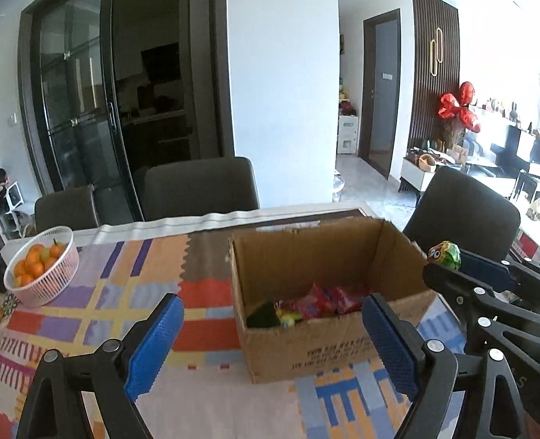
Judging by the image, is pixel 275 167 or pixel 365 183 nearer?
pixel 275 167

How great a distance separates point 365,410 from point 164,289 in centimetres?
40.3

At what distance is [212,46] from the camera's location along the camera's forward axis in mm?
1057

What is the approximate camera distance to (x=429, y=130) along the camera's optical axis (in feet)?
6.760

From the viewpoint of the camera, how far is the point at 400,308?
0.214 meters

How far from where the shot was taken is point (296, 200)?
1.540m

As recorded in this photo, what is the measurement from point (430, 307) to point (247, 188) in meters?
0.599

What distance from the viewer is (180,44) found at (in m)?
1.153

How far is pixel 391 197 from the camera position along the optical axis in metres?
2.322

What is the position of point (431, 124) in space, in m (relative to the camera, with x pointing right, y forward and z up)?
(1.698, 2.024, 1.030)

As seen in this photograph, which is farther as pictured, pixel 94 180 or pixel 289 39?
pixel 94 180

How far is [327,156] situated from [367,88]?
7.659 feet

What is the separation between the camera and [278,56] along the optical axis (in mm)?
1067

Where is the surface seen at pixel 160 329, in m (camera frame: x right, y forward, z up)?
(-0.044, 0.084, -0.044)

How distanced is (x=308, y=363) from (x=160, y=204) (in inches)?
25.72

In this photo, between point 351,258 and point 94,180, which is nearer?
point 351,258

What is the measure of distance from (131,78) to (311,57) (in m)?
2.734

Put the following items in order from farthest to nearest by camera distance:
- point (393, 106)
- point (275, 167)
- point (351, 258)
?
1. point (393, 106)
2. point (275, 167)
3. point (351, 258)

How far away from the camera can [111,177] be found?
1.428m

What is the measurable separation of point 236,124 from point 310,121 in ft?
1.340

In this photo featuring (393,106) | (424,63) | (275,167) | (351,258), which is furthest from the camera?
(393,106)

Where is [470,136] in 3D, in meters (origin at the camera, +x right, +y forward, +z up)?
(2.642, 2.262, 1.136)

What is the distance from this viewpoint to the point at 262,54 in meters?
1.054
